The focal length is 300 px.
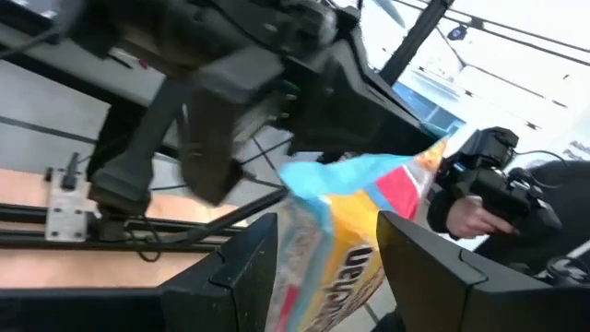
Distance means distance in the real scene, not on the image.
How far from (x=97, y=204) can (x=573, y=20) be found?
368.9 cm

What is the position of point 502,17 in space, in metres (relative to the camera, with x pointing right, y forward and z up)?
(1.919, 2.755, 1.419)

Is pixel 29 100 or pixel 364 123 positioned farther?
pixel 29 100

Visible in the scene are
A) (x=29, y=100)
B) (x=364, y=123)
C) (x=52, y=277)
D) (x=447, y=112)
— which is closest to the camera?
(x=364, y=123)

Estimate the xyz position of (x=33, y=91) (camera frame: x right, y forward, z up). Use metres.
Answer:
(-1.874, 2.098, 0.550)

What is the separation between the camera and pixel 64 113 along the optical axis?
211.2 cm

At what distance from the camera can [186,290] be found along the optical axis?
56mm

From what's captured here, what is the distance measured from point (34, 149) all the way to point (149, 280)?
1.749m

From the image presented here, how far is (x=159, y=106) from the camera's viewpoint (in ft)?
1.567

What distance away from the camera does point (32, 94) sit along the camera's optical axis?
6.803 feet

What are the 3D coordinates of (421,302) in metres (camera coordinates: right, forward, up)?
(0.032, 0.075, -0.034)

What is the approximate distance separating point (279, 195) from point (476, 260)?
59.1 centimetres

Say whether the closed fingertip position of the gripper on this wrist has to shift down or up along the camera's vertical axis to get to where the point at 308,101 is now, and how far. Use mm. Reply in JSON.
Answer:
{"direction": "up", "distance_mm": 51}

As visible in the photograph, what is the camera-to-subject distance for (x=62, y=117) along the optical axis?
205.5 cm

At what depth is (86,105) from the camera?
7.658 feet

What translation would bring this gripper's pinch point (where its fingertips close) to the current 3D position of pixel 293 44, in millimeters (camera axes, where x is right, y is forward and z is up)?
(-12, 30, 77)

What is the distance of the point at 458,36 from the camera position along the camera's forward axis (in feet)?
13.643

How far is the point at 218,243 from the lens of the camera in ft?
2.202

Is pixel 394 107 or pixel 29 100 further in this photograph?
pixel 29 100

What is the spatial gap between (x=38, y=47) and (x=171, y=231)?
0.521 metres

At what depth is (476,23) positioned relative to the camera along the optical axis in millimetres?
2910

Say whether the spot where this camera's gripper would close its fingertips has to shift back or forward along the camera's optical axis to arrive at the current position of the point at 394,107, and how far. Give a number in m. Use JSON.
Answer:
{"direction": "forward", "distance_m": 0.047}

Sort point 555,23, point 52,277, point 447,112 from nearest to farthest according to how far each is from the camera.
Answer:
point 52,277, point 555,23, point 447,112

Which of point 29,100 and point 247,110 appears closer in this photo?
point 247,110

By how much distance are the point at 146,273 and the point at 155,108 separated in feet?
0.942

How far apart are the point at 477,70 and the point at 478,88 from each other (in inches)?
9.52

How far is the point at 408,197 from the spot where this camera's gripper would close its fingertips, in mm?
53
